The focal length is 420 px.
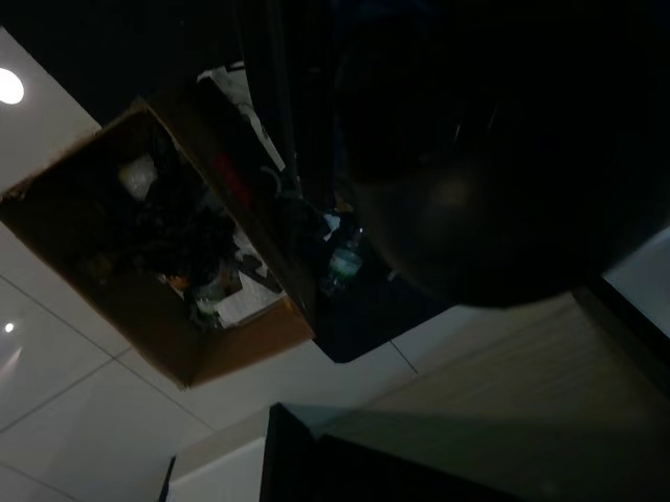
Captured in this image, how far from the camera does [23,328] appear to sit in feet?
2.621

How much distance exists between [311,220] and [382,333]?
1.034 ft

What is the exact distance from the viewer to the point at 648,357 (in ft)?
2.163

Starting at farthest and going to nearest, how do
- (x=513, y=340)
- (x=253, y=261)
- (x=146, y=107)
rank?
1. (x=513, y=340)
2. (x=253, y=261)
3. (x=146, y=107)

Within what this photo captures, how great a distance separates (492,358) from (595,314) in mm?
234

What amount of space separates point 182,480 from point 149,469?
0.140 m

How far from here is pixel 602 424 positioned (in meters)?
1.047

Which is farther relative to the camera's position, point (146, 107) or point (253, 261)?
point (253, 261)

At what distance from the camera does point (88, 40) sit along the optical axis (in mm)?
567

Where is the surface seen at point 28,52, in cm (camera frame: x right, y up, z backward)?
(-42.5, 28.2, -56.8)

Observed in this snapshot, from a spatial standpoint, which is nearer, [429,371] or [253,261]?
[253,261]

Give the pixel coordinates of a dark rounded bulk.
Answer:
(471, 188)

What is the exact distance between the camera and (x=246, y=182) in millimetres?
652

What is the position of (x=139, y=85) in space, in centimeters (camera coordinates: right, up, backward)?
(-28.4, 25.0, -60.0)

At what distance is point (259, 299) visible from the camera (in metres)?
0.712

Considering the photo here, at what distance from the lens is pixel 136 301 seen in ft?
2.176

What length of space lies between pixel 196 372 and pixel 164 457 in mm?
455

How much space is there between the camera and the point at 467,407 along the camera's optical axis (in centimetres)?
100.3
